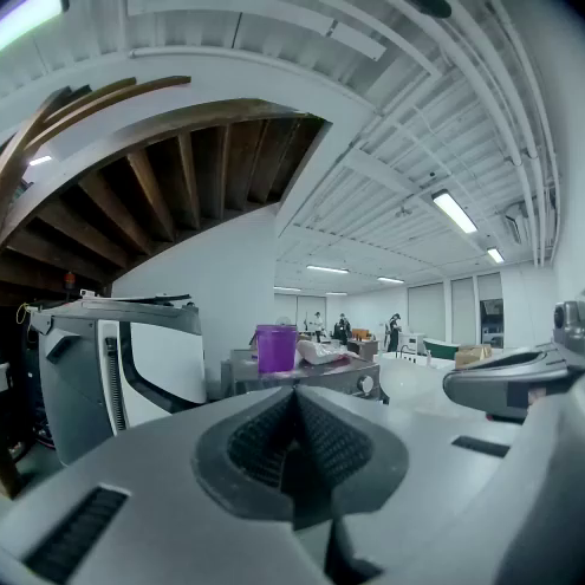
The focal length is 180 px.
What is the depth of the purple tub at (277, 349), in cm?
67.6
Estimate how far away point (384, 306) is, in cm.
542.8
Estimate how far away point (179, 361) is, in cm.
56.9
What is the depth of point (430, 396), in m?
0.128
